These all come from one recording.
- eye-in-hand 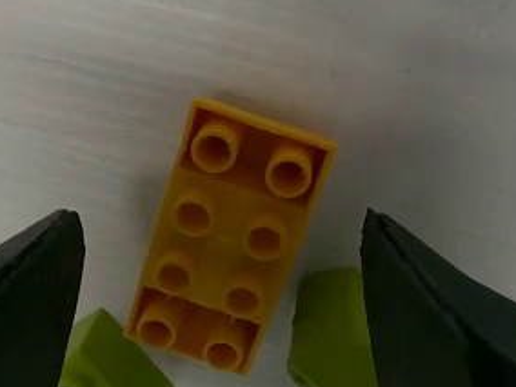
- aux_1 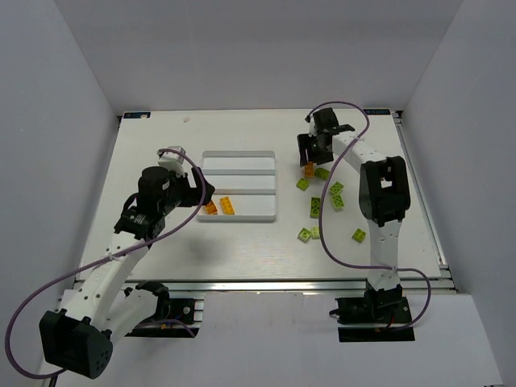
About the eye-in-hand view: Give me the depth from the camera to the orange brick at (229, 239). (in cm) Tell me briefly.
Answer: Roughly 15.5 centimeters from the viewpoint.
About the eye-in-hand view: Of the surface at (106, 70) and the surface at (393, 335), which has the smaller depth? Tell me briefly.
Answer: The surface at (393, 335) is in front.
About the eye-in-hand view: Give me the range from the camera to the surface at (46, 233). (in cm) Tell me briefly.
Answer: The camera is 12.9 centimeters from the surface at (46, 233).
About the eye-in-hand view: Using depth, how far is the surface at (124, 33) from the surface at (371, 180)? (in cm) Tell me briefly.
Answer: Estimated: 6.7 centimeters.
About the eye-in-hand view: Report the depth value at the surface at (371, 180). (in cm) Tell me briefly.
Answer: Depth: 16.9 centimeters.
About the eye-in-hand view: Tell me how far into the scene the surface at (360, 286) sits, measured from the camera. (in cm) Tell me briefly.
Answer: It's roughly 17.3 centimeters from the lens.
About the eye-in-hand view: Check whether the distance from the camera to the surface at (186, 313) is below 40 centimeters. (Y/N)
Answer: Y
